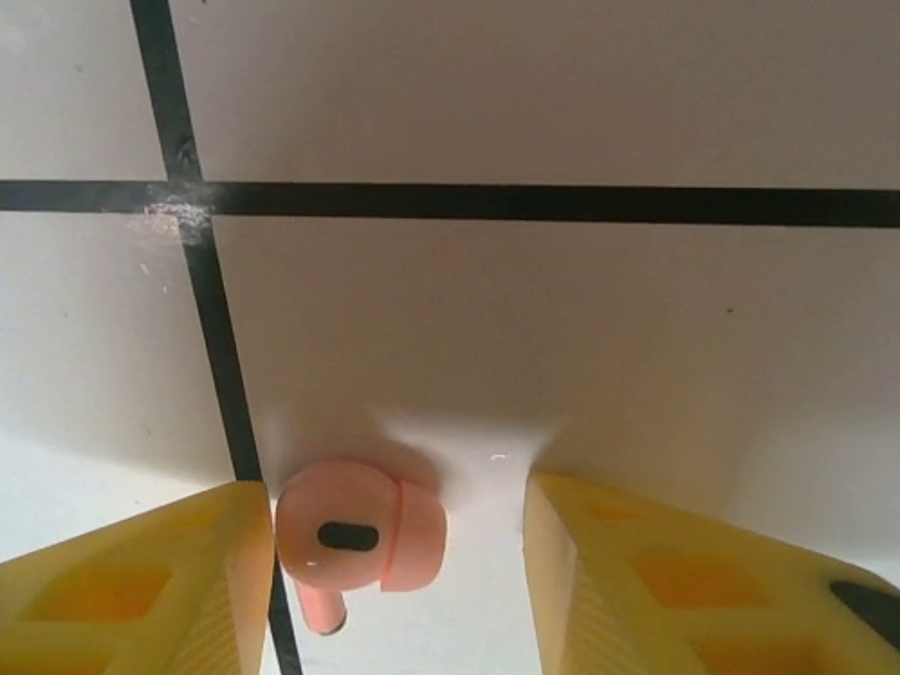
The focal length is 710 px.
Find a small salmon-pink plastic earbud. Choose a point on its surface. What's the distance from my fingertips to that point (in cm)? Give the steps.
Where the fingertips would meet: pixel (395, 516), depth ≈ 9.3 cm
Small salmon-pink plastic earbud: pixel (358, 526), depth ≈ 8.8 cm
Forward = object depth − fingertip depth = 8.8 − 9.3 = -0.5 cm
Right of the fingertips ≈ -0.5 cm
Down from the fingertips ≈ -0.1 cm
Distance = √(forward² + right² + down²) = √((-0.5)² + (-0.5)² + (-0.1)²) = 0.7 cm
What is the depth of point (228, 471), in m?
0.10
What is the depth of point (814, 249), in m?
0.07
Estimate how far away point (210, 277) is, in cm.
8.3
